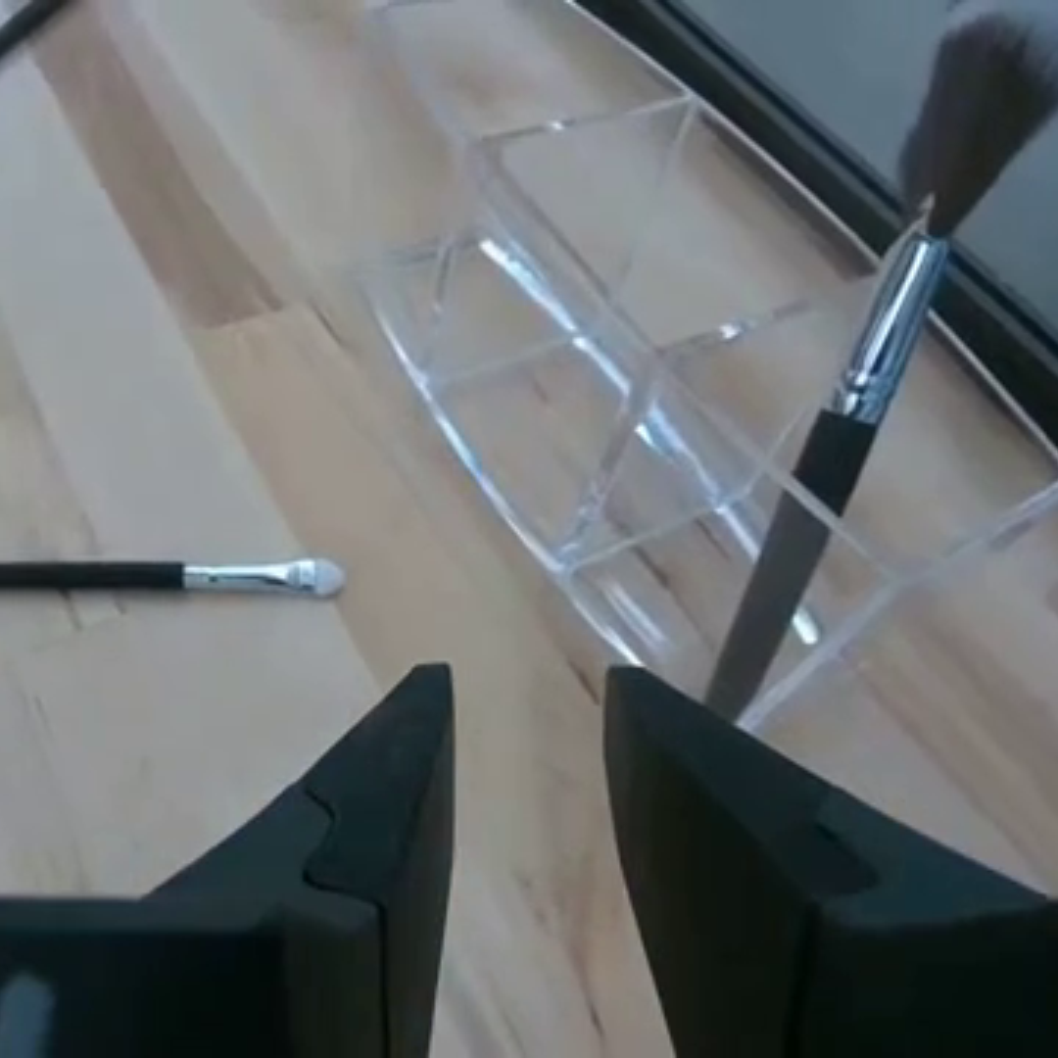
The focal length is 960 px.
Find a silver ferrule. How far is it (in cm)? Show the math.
Location: (909, 283)
Edges: (855, 416), (931, 238)
Span in the image = sqrt((931 - 855)^2 + (416 - 238)^2) = 194 px
True span: about 3.1 cm
Distance = focal length * true span / span in the image = 960 * 3.1 / 194 = 15.3 cm
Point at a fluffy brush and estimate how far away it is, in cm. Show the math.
Location: (1018, 48)
Edges: (938, 56), (1031, 136)
Span in the image = sqrt((1031 - 938)^2 + (136 - 56)^2) = 123 px
True span: about 2.1 cm
Distance = focal length * true span / span in the image = 960 * 2.1 / 123 = 16.4 cm
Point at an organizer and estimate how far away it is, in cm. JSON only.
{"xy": [621, 312], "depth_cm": 30.0}
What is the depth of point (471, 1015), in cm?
18.0
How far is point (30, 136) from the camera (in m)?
0.304
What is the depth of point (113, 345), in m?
0.260
